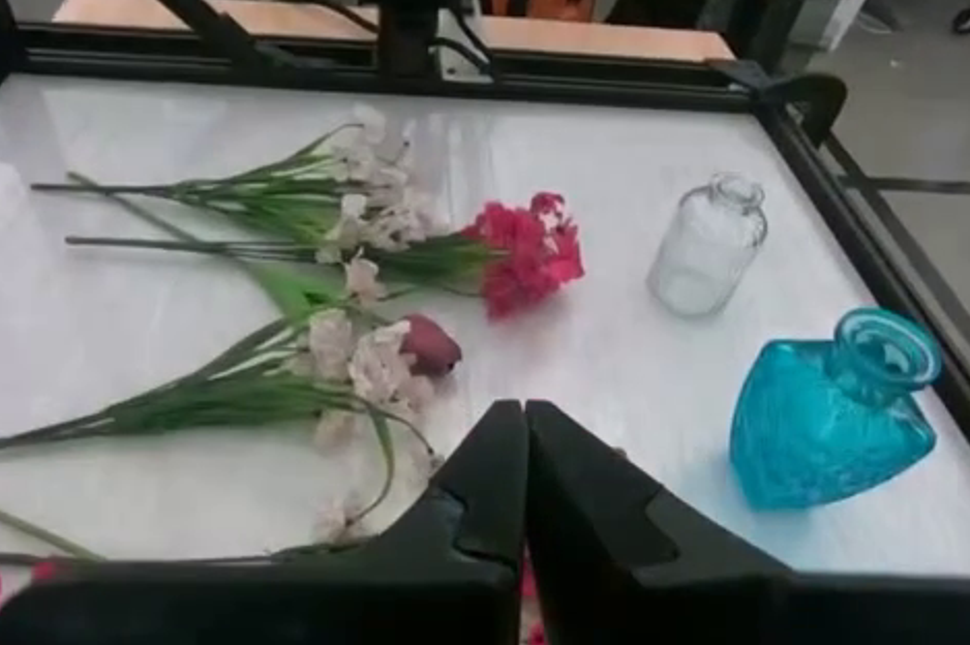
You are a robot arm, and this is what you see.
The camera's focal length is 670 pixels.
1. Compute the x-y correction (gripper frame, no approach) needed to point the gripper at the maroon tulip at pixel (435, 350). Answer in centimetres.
left 2.9 centimetres, down 10.8 centimetres
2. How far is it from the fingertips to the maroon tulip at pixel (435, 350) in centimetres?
29.2 centimetres
